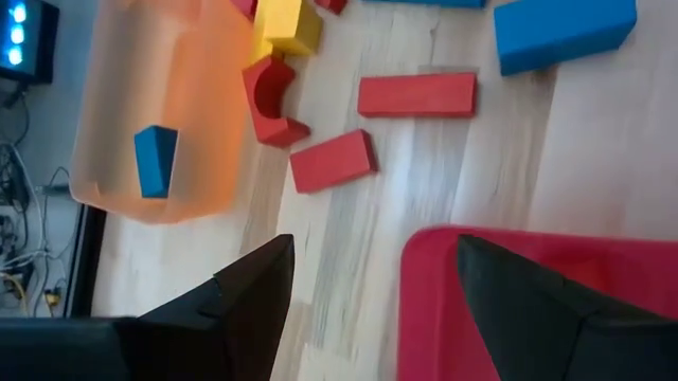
1. For someone looking through this camera's viewfinder, is the blue block at (559, 30) on their right or left?
right
2. Should a centred tool travel away from or towards the right side of the frame to grab the red bin at (445, 308)?
towards
